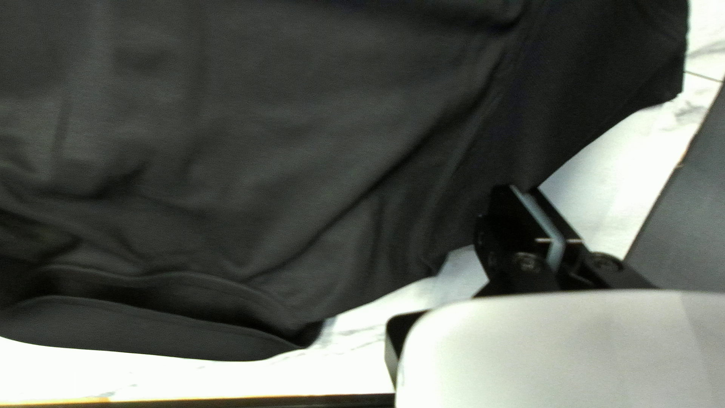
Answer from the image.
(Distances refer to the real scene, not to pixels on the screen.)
How far is the spot at x=692, y=198 located from the spot at x=515, y=343?
34.0 cm
Which sits in front relative to the camera, the spot at x=198, y=95 or the spot at x=384, y=161?
The spot at x=198, y=95
what depth is the spot at x=412, y=331 at
7.9 cm
what's the real distance the spot at x=218, y=343 to the spot at x=412, y=331
17.5 cm
